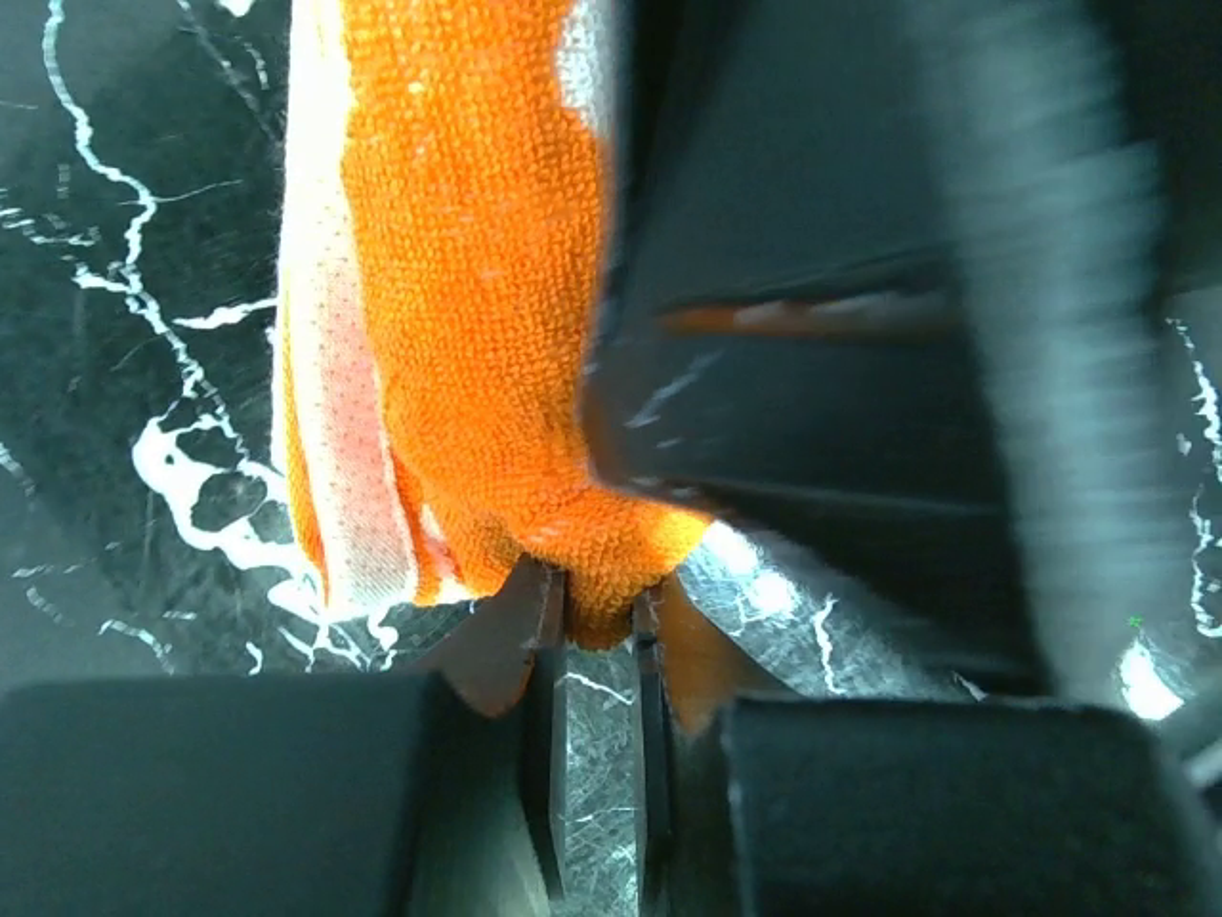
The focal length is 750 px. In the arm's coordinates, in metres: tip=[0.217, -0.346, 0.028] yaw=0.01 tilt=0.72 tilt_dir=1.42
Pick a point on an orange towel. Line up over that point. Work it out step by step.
Orange towel: pixel (457, 323)
Spot straight below the gripper: (604, 562)
Gap right in the picture ≈ -0.027 m
Gap up in the picture ≈ 0.045 m
Picture right, in the arm's axes = (cos(yaw), sin(yaw)) = (cos(0.01), sin(0.01)) = (1.000, 0.010)
Picture up, in the arm's axes = (-sin(yaw), cos(yaw)) = (-0.010, 1.000)
Move = gap right · picture right + gap up · picture up = -0.027 · (1.000, 0.010) + 0.045 · (-0.010, 1.000) = (-0.027, 0.045) m
Target = tip + move = (0.217, -0.346) + (-0.027, 0.045) = (0.190, -0.301) m
Distance to move = √((-0.027)² + 0.045²) = 0.052 m
Already lined up (within 0.02 m)? 0.052 ≥ 0.02, so no
